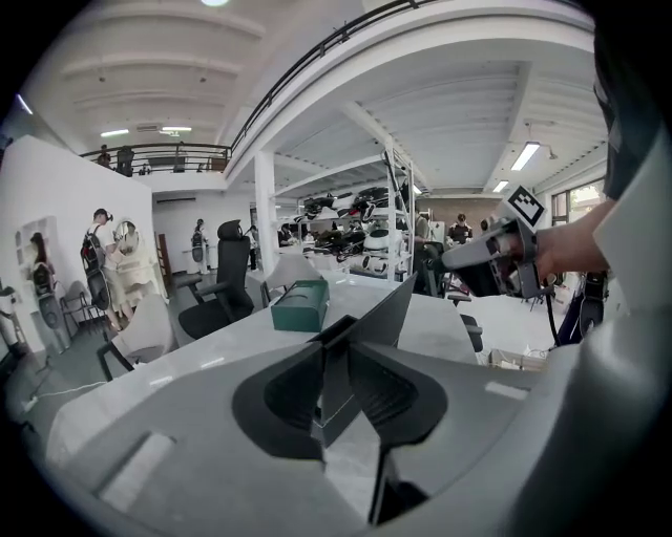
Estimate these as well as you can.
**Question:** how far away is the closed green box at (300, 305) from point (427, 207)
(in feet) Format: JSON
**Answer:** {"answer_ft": 20.4}

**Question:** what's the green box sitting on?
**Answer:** The green box is on the white table.

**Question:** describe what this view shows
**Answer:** A fisheye view past dark gripper fingers shows a green box on a white table in a large white workspace with office chairs, loaded shelves, several people in the background, and an arm at right near a device with a black-and-white marker.

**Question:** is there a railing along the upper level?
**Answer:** Yes, a dark railing runs along the upper level.

